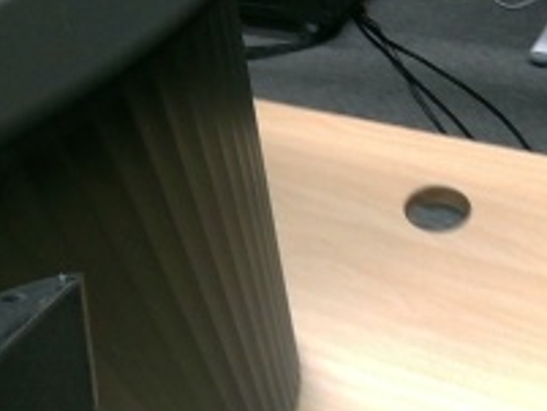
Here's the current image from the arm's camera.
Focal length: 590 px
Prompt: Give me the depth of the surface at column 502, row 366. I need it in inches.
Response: The surface at column 502, row 366 sits about 13.2 in away.

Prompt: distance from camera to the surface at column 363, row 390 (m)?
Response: Somewhere near 0.342 m.

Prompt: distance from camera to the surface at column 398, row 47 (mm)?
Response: 1798 mm or so.

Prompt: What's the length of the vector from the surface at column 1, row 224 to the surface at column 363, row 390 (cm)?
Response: roughly 25.4 cm

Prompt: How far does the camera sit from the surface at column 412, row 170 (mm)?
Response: About 472 mm from the camera.

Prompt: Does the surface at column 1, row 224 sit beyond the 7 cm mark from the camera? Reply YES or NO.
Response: YES

